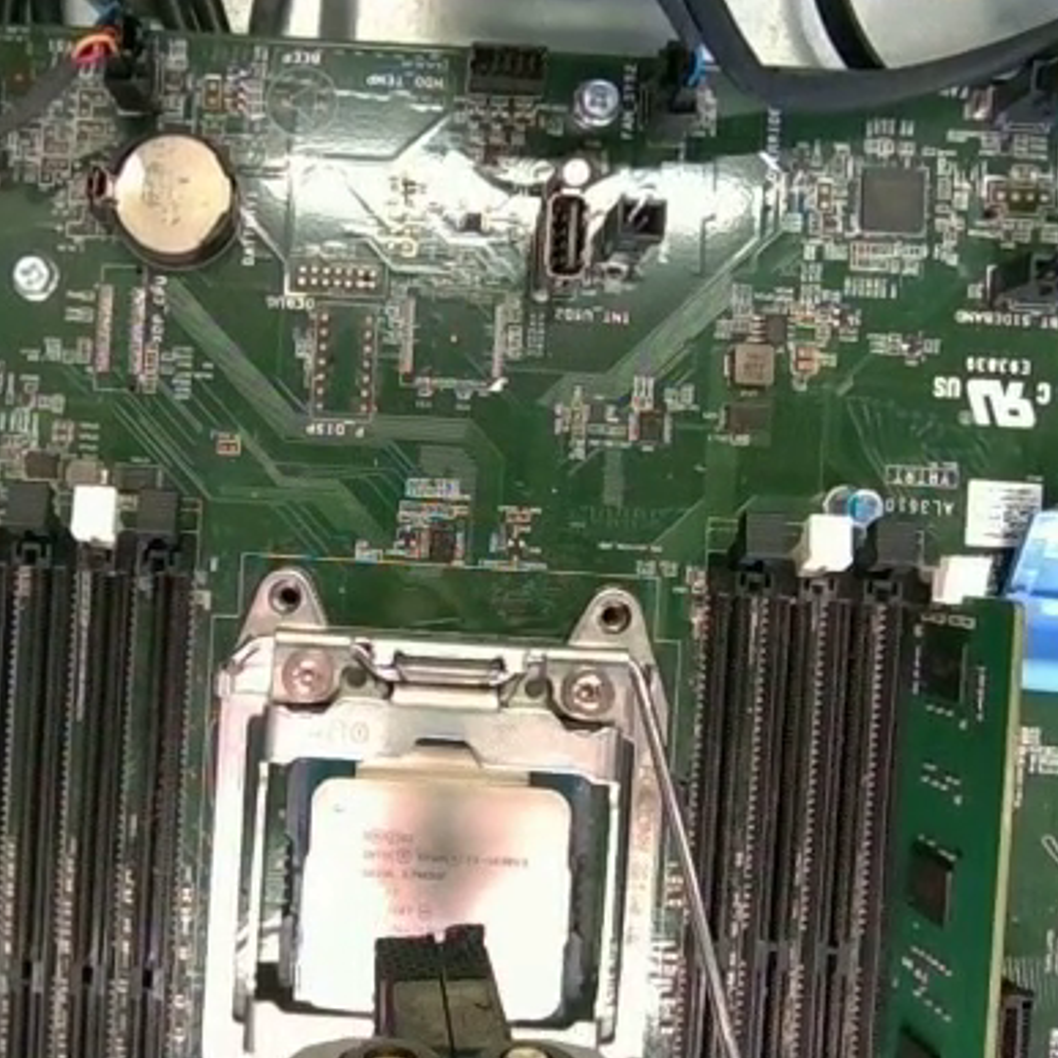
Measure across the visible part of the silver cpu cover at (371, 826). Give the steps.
Real span ≈ 7.6 cm
Edge pixels: (213, 819), (664, 841)
Span in pixels = √((664 − 213)² + (841 − 819)²) = 452 px
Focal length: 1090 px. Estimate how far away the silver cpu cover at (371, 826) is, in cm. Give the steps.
Distance from the camera = focal length × real span ÷ span in pixels = 1090 × 7.6 ÷ 452 = 18.3 cm
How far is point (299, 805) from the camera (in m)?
0.180
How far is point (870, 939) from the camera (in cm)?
18.1
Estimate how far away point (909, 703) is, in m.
0.178
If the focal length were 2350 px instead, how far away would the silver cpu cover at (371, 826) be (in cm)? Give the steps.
Distance from the camera = focal length × real span ÷ span in pixels = 2350 × 7.6 ÷ 452 = 39.5 cm
